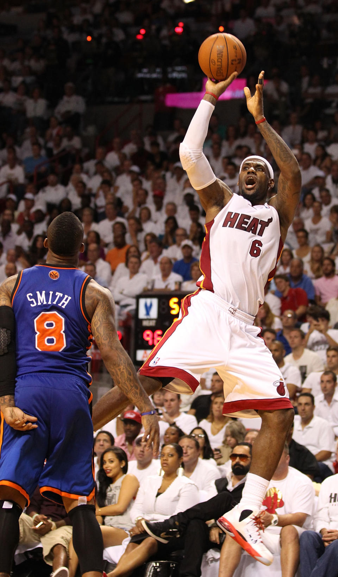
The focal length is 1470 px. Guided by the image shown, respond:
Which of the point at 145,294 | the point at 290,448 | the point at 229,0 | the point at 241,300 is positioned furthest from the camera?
the point at 229,0

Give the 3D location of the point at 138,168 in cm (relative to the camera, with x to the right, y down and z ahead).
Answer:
(-68, -267, 3262)

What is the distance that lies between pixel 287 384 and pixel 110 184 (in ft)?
44.8

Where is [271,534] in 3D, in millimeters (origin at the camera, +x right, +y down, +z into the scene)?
(929, 2228, 13305)

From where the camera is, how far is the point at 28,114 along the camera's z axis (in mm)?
36781

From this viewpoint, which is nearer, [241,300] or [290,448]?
[241,300]

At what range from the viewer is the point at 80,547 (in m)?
8.52

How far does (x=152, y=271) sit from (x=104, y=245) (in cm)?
291

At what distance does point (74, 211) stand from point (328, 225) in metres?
7.33

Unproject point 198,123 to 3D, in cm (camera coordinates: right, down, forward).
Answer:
(20, -114, 1012)

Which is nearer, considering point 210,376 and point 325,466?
point 325,466

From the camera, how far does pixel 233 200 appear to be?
34.1 feet

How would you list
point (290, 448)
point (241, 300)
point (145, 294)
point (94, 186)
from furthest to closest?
1. point (94, 186)
2. point (145, 294)
3. point (290, 448)
4. point (241, 300)

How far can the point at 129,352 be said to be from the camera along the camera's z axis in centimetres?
2083

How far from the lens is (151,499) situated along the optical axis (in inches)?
585

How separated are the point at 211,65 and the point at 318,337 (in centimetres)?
1017

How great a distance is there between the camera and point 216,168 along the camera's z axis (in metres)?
30.2

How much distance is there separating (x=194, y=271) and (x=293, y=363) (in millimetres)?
3292

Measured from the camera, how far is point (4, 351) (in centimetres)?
878

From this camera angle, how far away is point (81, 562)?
8516 mm

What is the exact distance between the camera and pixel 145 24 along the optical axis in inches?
1528

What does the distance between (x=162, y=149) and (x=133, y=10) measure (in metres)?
8.39

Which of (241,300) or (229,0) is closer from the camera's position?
(241,300)
